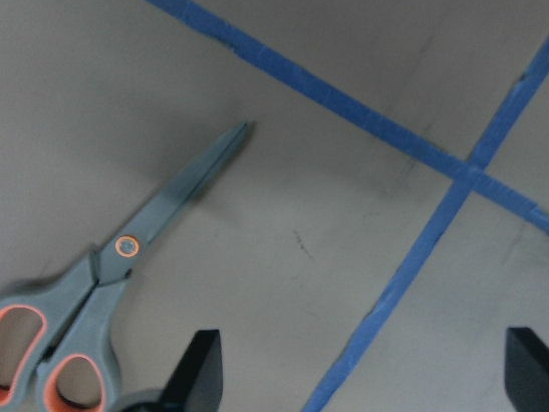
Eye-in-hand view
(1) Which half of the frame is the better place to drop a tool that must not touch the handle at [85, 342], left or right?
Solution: right
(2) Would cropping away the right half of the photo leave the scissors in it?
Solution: yes
